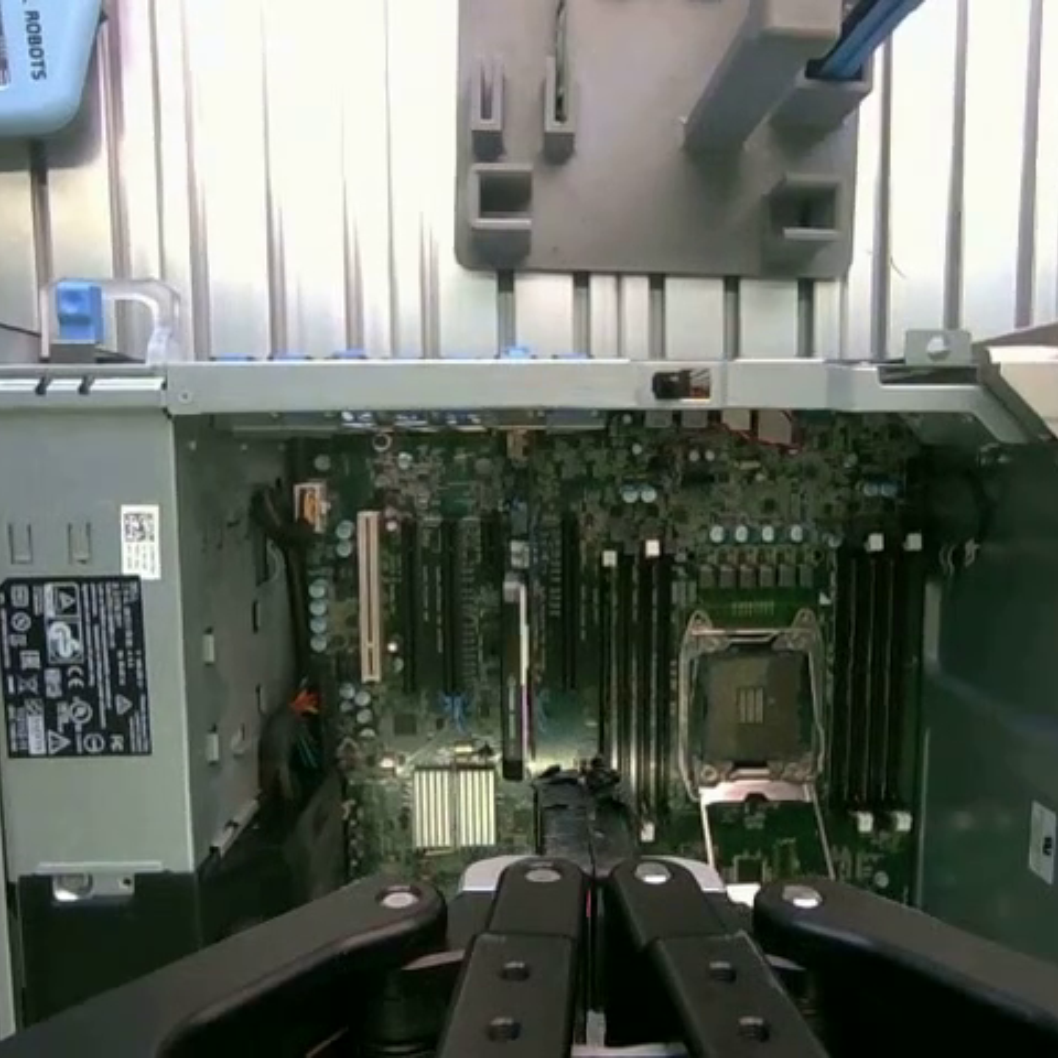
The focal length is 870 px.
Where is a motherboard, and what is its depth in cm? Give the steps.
Position in the image: (602, 640)
Edge pixels: (303, 641), (918, 657)
Apparent size = √((918 − 303)² + (657 − 641)²) = 615 px
Actual size ≈ 32.2 cm
Depth = focal length × actual size / apparent size = 870 × 32.2 / 615 = 45.6 cm
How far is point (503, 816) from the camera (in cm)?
45.9
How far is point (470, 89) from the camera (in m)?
0.424
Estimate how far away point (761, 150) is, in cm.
44.8
